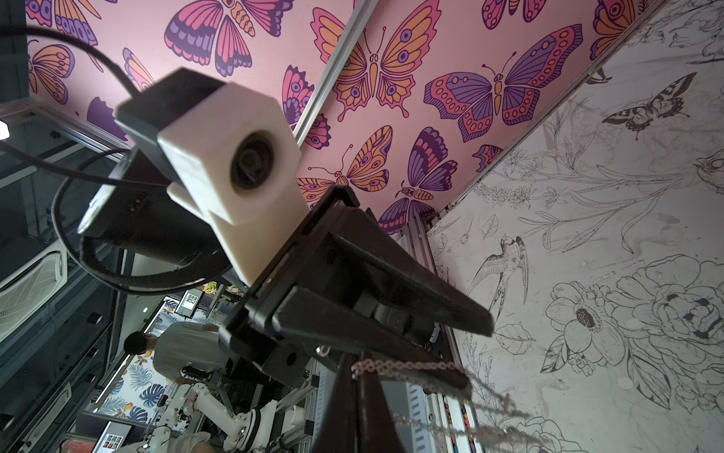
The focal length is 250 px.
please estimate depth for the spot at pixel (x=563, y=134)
Roughly 44.3 cm.

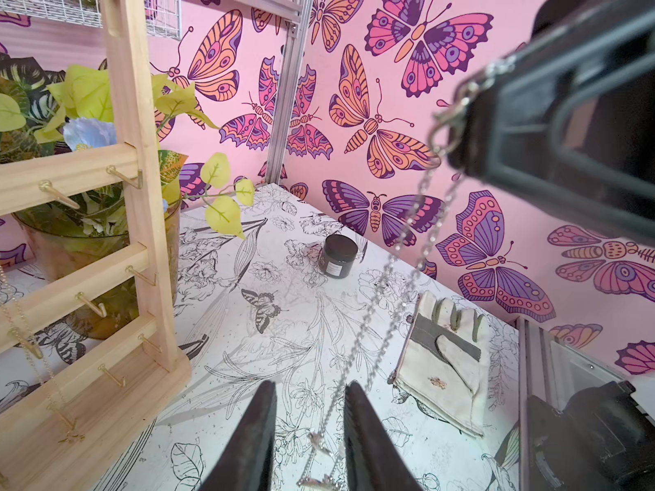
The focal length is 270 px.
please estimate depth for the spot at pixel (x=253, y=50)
Roughly 60.8 cm.

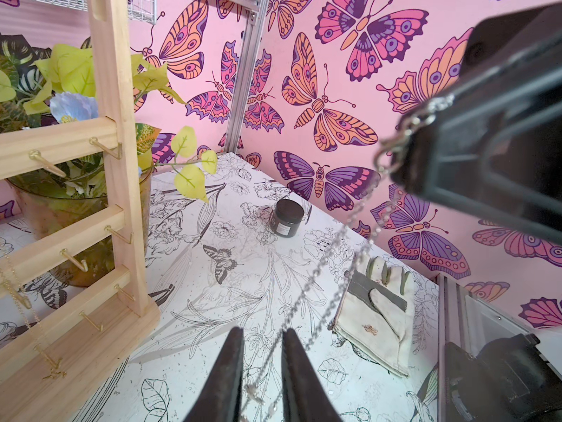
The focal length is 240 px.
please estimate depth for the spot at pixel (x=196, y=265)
Roughly 43.5 cm.

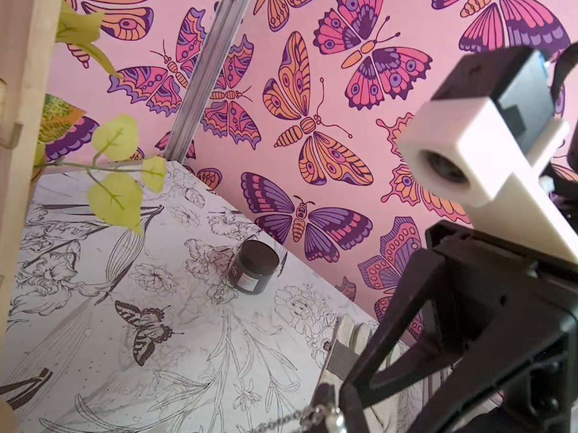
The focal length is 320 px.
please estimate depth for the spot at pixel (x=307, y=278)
Roughly 69.2 cm.

